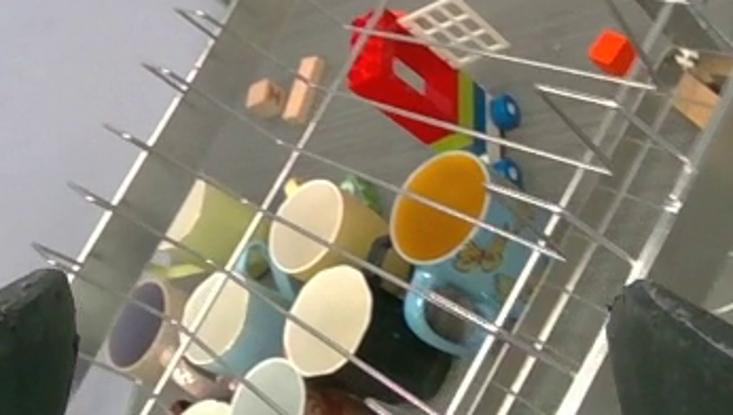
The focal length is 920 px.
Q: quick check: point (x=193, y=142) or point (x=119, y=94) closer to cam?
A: point (x=193, y=142)
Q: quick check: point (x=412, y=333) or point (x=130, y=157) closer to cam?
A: point (x=412, y=333)
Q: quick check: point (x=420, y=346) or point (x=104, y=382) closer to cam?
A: point (x=420, y=346)
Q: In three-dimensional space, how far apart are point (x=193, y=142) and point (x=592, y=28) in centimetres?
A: roughly 46 cm
